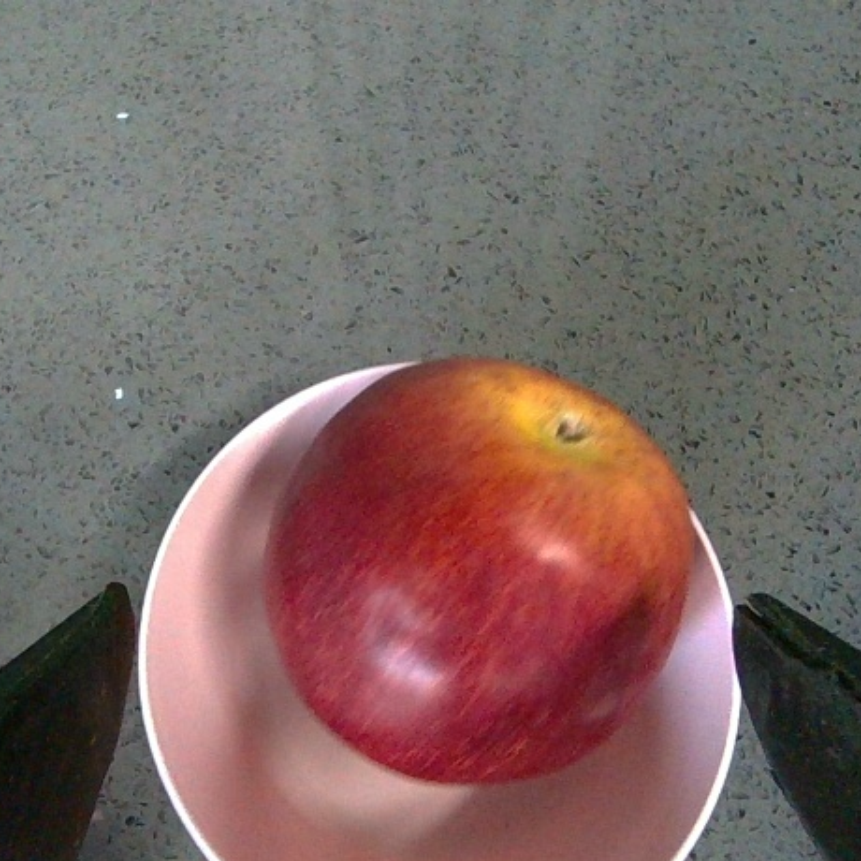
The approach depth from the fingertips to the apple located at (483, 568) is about 1.1 cm.
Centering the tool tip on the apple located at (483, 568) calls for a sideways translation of 1.0 cm right.
